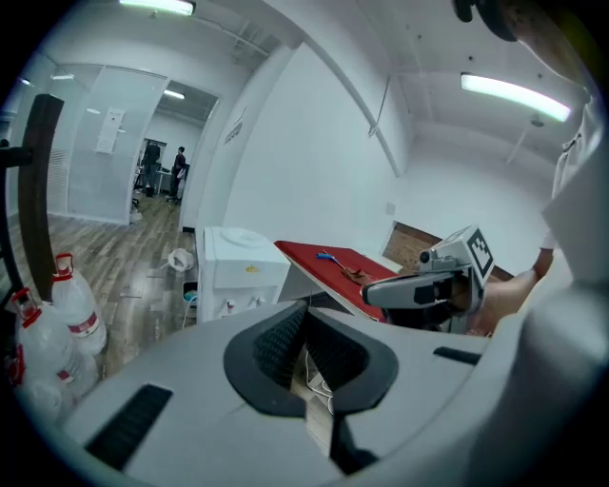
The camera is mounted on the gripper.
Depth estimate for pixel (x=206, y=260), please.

approximately 34 cm

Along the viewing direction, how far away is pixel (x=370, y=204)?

approximately 174 cm

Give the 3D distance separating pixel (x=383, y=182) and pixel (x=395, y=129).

approximately 74 cm

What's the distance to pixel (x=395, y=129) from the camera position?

approximately 142 cm

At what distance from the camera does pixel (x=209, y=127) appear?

approximately 164 cm

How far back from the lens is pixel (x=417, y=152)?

approximately 197 cm

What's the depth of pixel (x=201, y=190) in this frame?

approximately 197 cm

